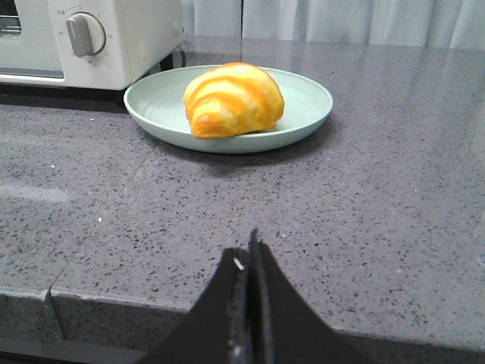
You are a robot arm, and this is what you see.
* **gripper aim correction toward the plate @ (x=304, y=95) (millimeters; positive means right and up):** 63, 9
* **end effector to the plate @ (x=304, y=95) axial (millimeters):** 305
